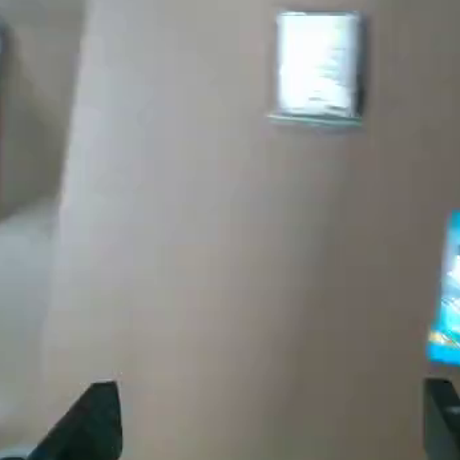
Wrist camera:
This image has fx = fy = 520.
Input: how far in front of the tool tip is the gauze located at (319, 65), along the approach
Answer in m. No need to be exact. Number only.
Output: 0.38
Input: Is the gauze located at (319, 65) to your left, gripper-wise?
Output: no
